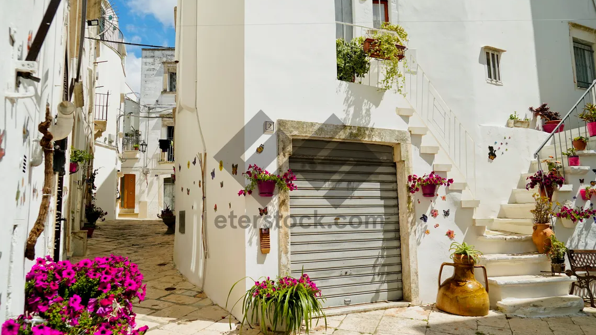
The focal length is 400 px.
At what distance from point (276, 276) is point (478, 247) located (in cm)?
343

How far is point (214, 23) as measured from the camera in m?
6.55

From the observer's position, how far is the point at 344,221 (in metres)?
5.91

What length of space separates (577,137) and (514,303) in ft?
12.7

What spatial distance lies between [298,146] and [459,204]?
112 inches

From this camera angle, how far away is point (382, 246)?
6.14m

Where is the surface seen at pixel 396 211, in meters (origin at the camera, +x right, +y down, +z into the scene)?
(1.58, 0.70, 6.34)

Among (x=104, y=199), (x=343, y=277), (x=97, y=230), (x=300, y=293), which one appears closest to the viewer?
(x=300, y=293)

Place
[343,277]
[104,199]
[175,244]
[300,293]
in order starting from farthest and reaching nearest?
[104,199] → [175,244] → [343,277] → [300,293]

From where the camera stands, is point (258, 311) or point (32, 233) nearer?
point (32, 233)

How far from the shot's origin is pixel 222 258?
581cm

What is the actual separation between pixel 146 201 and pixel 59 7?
713 inches

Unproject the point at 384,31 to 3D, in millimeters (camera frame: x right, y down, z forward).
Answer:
(1420, -2245, 6516)

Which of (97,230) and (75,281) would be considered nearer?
(75,281)

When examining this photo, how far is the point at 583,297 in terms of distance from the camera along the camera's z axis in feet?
22.5

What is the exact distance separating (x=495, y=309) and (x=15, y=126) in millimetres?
6218

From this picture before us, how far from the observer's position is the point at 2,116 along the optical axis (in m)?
2.11

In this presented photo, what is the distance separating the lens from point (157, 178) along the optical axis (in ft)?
70.4

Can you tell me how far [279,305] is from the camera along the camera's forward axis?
461cm

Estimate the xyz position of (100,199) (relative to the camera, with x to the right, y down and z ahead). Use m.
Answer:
(-8.85, 1.46, 17.82)

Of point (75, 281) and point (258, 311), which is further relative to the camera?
point (258, 311)

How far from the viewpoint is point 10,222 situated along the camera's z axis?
241 cm

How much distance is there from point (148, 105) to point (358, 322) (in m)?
19.5
